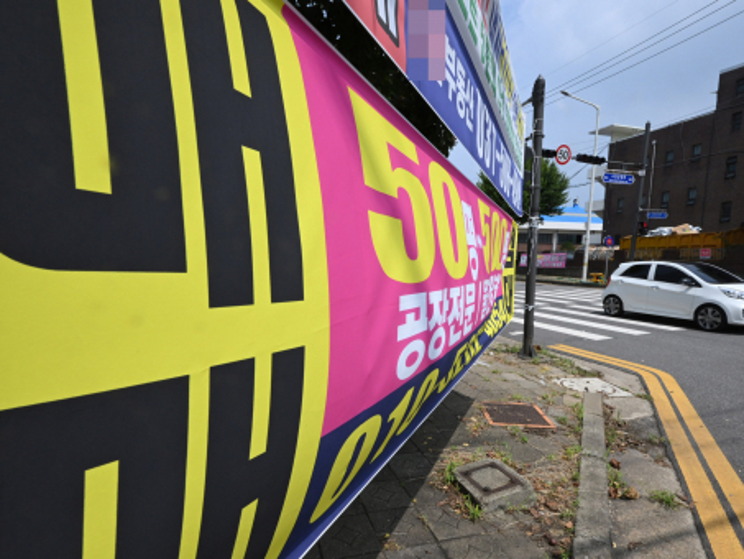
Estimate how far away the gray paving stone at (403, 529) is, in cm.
220.3
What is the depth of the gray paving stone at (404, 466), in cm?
284.8
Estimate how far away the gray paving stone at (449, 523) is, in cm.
225.4
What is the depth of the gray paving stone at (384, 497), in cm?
247.8
